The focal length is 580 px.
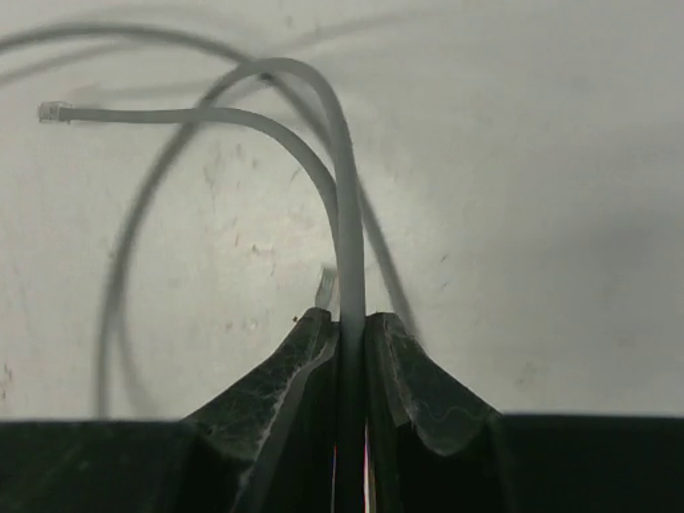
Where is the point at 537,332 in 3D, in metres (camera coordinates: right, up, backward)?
(0.105, -0.041, -0.306)

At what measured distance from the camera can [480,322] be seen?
312mm

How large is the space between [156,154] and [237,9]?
0.314ft

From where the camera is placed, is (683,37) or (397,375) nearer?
(397,375)

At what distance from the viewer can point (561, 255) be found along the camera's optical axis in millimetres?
299

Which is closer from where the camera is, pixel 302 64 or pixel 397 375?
pixel 397 375

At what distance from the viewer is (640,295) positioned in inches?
11.52

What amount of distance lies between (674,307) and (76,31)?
1.220 ft

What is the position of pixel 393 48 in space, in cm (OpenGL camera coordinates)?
(2.8, 11.2, -30.8)

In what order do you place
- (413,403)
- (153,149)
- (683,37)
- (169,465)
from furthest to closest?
(153,149) → (683,37) → (413,403) → (169,465)

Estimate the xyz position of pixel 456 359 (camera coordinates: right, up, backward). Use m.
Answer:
(0.063, -0.057, -0.316)

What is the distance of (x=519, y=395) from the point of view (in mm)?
311

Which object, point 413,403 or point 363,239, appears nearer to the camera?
point 413,403

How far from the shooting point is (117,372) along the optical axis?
363 millimetres

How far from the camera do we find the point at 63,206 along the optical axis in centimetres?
36.0

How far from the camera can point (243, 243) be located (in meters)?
0.337

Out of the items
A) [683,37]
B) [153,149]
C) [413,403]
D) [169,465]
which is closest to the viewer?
[169,465]

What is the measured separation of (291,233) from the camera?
330mm

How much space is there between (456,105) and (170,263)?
0.619 ft

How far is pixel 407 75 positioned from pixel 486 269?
0.113 metres

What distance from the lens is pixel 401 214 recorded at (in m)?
0.315

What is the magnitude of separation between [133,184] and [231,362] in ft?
0.399

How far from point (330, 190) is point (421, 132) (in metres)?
0.059
